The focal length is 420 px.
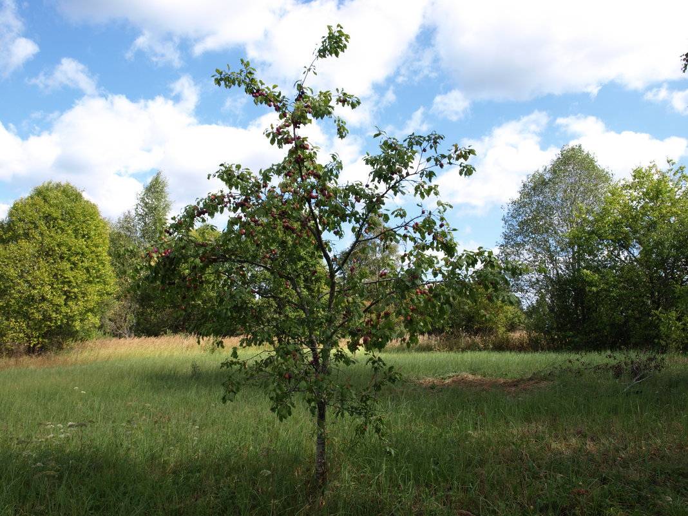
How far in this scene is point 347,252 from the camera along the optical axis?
4305 mm

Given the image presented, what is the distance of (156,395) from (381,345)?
277 inches

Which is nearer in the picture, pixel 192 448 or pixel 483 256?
pixel 483 256

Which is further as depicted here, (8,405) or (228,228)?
(8,405)

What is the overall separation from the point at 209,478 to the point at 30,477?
75.5 inches

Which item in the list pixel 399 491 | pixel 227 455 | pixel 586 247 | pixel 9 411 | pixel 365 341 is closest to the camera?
pixel 365 341

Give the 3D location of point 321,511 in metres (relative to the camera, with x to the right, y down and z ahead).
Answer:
(-0.22, 2.38, 3.97)

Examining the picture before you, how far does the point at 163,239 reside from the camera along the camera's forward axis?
4.25 meters

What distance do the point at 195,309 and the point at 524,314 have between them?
2473 centimetres

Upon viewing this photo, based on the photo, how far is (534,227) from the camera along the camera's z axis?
2764cm

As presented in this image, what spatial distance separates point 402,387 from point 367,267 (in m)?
5.23

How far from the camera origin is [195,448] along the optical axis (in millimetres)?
5387

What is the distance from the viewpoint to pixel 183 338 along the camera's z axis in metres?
24.5

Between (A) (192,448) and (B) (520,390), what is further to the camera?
(B) (520,390)

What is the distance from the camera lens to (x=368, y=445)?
5336 millimetres

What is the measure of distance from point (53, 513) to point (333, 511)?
2.57 meters

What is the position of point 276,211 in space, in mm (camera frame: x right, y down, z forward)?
(-650, -444, 4035)

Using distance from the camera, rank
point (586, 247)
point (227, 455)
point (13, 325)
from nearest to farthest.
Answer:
point (227, 455) → point (13, 325) → point (586, 247)

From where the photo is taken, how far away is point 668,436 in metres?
5.40

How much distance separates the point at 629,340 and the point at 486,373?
13.5 metres

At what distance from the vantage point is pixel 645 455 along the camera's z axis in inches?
192

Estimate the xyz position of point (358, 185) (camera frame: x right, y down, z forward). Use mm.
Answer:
(142, -707, 4133)

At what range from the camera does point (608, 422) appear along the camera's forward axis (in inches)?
239
